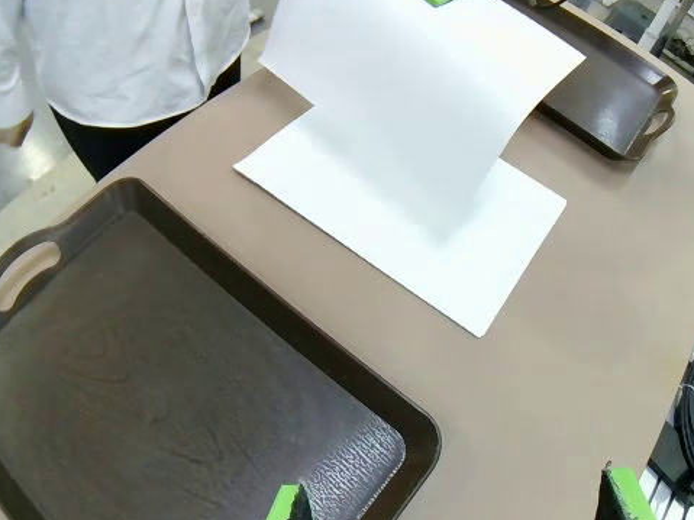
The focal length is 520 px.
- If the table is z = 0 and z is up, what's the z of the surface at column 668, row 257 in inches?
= 0.0
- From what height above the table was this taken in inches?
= 16.1
